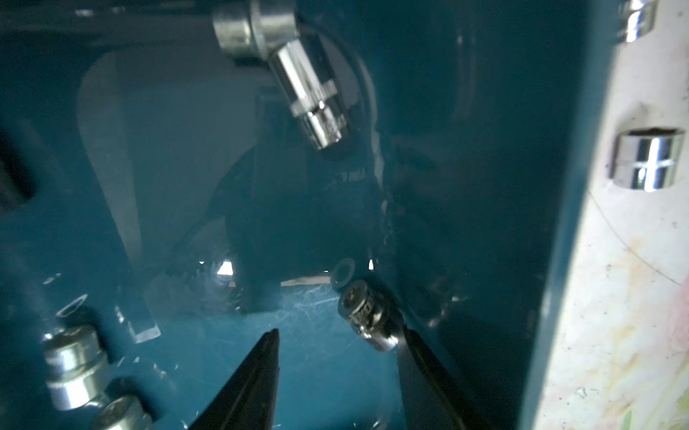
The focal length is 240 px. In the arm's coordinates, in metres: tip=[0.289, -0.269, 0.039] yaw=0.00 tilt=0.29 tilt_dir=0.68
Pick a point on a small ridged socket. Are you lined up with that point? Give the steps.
Small ridged socket: at (366, 316)
Spot straight below the gripper: (329, 307)
Error right in the image ~ 0.015 m
Error up in the image ~ 0.003 m
Image right, in the arm's axes = (cos(yaw), sin(yaw)) = (cos(0.00), sin(0.00)) = (1.000, 0.000)
Image up, in the arm's axes = (-sin(yaw), cos(yaw)) = (0.000, 1.000)
Move = error right * image right + error up * image up = 0.015 * (1.000, 0.000) + 0.003 * (0.000, 1.000) = (0.015, 0.003) m
Target = tip + move = (0.289, -0.269) + (0.015, 0.003) = (0.304, -0.266) m
Distance to move = sqrt(0.015**2 + 0.003**2) = 0.015 m
Lined up (within 0.02 m)? 0.015 < 0.02, so yes
